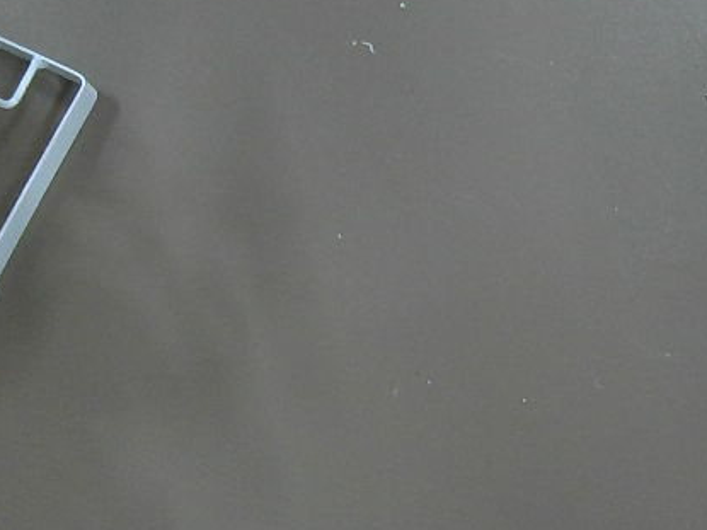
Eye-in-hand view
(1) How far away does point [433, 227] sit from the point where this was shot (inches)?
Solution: ~14.2 in
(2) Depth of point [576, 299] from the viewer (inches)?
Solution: ~13.7 in
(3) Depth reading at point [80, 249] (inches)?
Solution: ~14.5 in
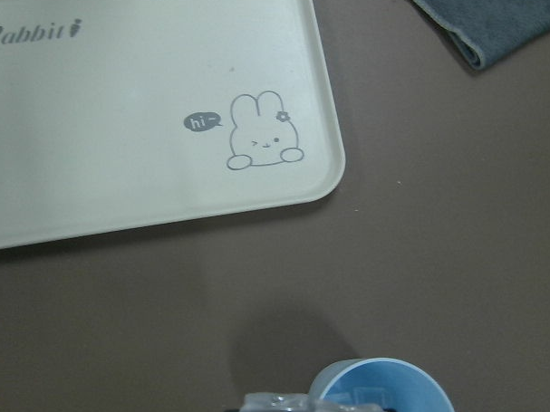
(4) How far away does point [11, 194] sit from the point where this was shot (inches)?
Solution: ~12.0 in
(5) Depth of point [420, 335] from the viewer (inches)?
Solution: ~11.9 in
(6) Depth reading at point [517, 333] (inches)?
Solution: ~12.1 in
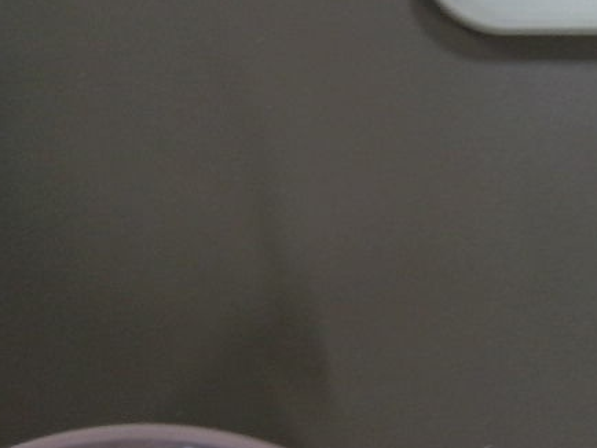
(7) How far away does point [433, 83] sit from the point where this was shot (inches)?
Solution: ~10.7 in
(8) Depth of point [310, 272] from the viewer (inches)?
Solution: ~10.2 in
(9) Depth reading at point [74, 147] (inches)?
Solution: ~10.9 in
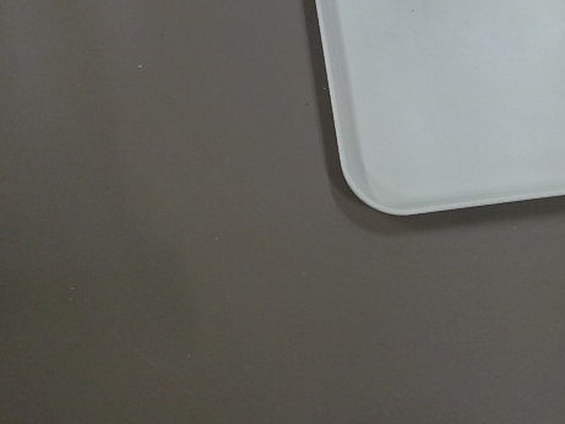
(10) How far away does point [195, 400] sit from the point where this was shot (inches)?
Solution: ~11.8 in
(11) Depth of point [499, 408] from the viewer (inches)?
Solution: ~11.9 in
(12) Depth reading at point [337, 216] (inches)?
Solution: ~12.7 in
